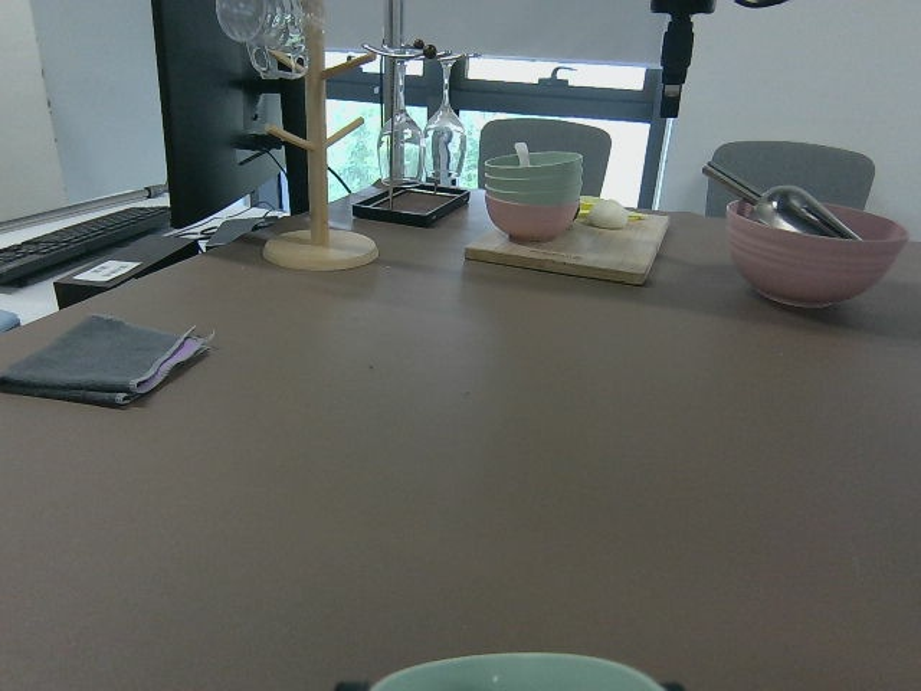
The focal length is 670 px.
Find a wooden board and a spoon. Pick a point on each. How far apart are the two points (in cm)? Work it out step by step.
Wooden board: pixel (593, 252), depth ~ 88.9 cm
Spoon: pixel (785, 208), depth ~ 77.9 cm
Gap across the image ~ 20.5 cm
Depth gap = 88.9 - 77.9 = 11.0 cm
Straight-line distance = sqrt(gap across the image**2 + depth gap**2) = sqrt(20.5**2 + 11.0**2) = 23.3 cm
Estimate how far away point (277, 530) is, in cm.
39.4
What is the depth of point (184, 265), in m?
0.82
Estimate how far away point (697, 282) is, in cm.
84.1
